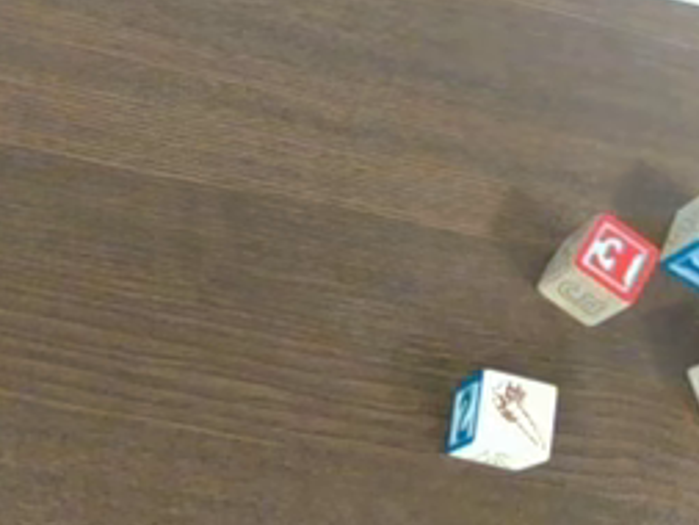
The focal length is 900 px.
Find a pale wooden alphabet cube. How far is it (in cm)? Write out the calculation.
Pixel: (501, 415)
Edges: (455, 412), (550, 428)
Apparent size = sqrt((550 - 455)**2 + (428 - 412)**2) = 96 px
Physical size ~ 3.6 cm
Distance = focal length * physical size / apparent size = 900 * 3.6 / 96 = 33.8 cm
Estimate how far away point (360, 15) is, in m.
0.411
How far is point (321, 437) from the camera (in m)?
0.361
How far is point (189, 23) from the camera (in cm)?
39.5
